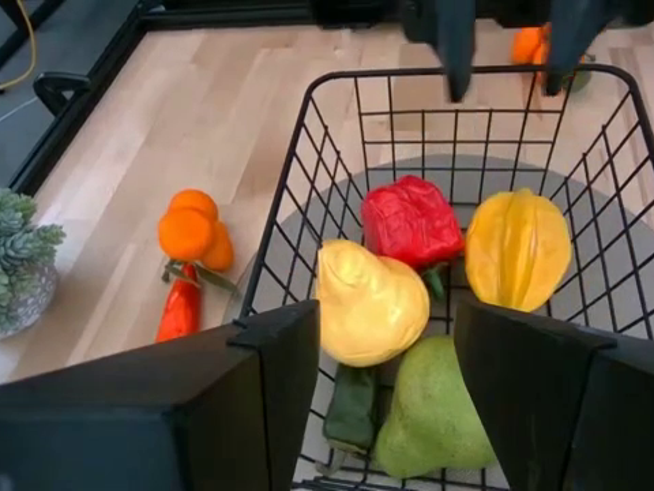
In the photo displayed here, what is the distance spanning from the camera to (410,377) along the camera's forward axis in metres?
0.233

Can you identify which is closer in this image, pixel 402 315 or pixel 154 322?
pixel 402 315

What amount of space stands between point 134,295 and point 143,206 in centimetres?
11.0

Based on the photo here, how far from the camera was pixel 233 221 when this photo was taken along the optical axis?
444mm

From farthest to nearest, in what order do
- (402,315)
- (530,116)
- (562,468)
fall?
(530,116) → (402,315) → (562,468)

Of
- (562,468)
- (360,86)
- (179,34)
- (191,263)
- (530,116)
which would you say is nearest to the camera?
(562,468)

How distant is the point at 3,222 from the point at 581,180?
19.19 inches

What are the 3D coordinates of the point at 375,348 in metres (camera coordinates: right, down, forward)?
(0.028, 0.059, 0.252)

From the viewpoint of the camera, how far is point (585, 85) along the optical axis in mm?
457

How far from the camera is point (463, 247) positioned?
0.322m

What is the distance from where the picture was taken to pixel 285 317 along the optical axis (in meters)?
0.084

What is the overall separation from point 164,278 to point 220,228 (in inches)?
3.07

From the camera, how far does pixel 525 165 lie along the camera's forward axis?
41.2 cm

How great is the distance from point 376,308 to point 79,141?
49.1cm

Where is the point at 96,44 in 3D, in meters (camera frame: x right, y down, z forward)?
(-1.394, -1.215, 2.730)

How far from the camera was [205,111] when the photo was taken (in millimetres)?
556

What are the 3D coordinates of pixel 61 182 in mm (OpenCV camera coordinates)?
(-308, -74, 527)

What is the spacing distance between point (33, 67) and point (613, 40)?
310.9cm

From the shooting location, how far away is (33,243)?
359mm

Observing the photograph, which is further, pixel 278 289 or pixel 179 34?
pixel 179 34

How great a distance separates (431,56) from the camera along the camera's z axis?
53.6cm

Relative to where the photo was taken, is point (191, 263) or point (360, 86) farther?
point (360, 86)

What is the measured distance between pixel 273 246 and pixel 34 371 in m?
0.226
